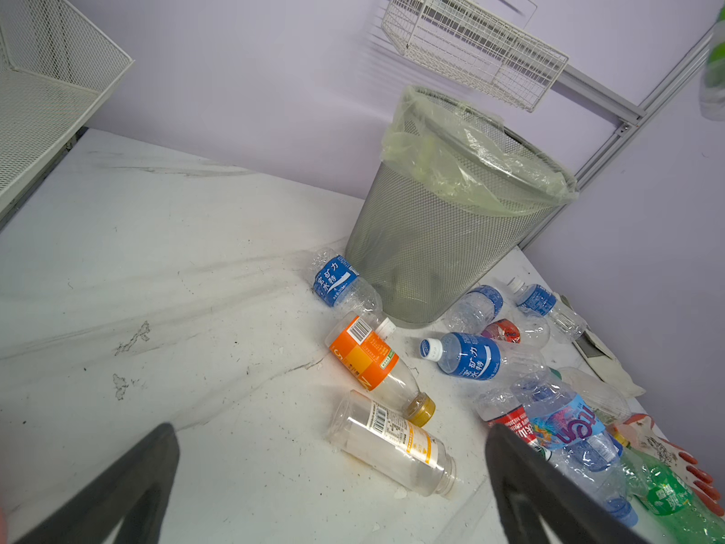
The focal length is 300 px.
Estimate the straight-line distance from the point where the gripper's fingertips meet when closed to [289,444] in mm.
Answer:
282

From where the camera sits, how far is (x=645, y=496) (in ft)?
1.587

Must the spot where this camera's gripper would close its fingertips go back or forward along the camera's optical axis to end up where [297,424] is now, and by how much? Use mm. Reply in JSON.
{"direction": "forward", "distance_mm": 258}

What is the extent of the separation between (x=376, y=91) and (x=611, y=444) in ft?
2.187

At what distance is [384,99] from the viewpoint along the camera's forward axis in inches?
25.37

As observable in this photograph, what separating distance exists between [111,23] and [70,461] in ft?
1.937

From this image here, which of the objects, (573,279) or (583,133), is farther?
(573,279)

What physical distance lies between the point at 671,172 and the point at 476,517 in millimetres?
829

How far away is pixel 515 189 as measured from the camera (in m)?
0.345

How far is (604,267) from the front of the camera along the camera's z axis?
0.849 metres

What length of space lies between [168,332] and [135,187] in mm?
275

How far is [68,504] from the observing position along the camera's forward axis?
0.193ft

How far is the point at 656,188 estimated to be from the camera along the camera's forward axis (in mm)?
776

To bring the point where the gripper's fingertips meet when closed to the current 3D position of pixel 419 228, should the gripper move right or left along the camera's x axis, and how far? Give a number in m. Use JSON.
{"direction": "right", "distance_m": 0.083}

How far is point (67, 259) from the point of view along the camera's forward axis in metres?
0.351

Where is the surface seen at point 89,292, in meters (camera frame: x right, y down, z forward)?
(-0.330, 0.023, 0.339)

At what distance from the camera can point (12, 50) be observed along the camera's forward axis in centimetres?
31.6

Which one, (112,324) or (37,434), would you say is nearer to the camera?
(37,434)

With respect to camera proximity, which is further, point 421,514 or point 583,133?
point 583,133

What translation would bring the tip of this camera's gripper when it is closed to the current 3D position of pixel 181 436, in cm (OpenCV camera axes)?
(-17.3, 10.5, 19.9)

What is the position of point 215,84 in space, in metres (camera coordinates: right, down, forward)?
(-0.278, -0.330, 0.547)

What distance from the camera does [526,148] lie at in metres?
0.521

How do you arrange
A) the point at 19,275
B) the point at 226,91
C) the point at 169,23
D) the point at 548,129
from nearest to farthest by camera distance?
the point at 19,275 < the point at 169,23 < the point at 226,91 < the point at 548,129

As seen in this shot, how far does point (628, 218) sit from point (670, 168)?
4.71 inches

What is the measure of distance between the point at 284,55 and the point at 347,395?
0.555 metres

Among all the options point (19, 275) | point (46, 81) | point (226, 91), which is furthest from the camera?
point (226, 91)

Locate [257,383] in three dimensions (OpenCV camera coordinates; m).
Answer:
(-0.128, 0.126, 0.361)
